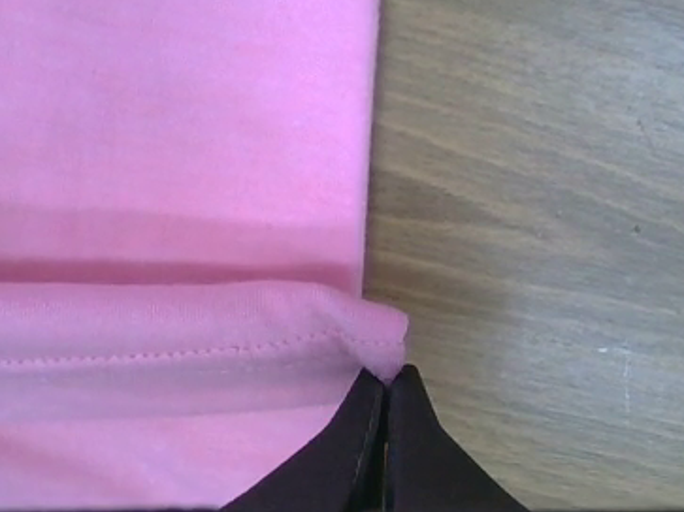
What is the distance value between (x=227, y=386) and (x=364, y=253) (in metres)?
0.04

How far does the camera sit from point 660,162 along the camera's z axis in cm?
15.6

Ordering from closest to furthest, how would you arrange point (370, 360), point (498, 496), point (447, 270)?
point (498, 496)
point (370, 360)
point (447, 270)

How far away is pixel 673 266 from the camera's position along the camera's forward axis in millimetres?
163

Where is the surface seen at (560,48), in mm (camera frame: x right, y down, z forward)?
(45, -43, 151)

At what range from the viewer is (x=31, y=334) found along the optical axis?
6.26 inches

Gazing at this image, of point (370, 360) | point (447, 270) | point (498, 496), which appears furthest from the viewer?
point (447, 270)

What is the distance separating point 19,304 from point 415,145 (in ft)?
0.29

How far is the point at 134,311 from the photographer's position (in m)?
0.16

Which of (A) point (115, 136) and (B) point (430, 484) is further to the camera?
(A) point (115, 136)

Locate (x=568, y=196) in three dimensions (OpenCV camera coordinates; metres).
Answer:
(0.050, -0.013, 0.160)

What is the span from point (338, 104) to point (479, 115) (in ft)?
0.10

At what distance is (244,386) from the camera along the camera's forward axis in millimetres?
163

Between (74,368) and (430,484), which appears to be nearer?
(430,484)

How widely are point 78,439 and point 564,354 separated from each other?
114 millimetres

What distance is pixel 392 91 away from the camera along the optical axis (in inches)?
6.17

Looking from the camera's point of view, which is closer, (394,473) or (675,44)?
(394,473)

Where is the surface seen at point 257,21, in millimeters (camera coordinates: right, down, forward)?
(-16, -46, 151)

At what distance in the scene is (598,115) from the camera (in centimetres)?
15.4

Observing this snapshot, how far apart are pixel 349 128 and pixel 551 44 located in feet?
0.15

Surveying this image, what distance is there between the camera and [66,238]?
16.6 cm

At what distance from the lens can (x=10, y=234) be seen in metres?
0.17

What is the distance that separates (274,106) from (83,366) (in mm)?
67
